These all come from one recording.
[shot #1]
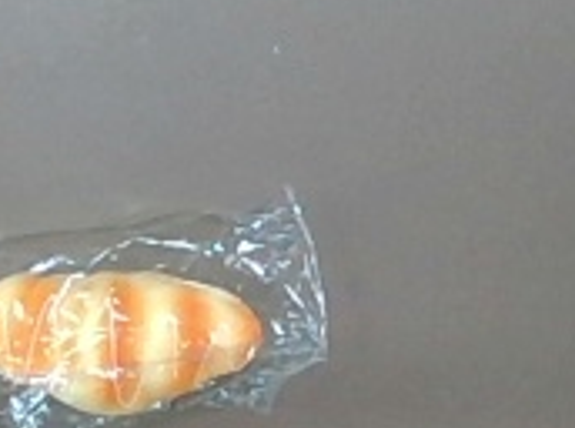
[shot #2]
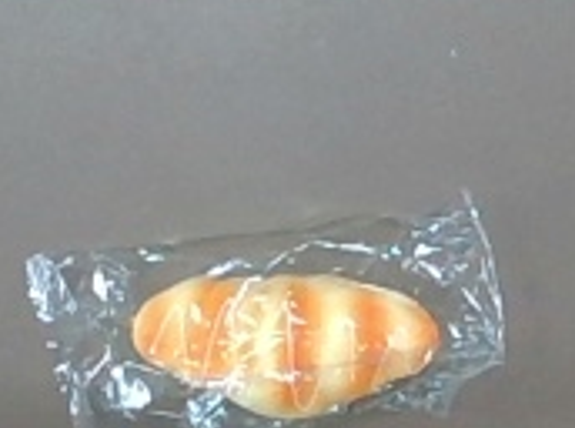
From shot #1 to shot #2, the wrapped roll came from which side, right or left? left
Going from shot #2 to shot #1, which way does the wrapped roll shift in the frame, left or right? left
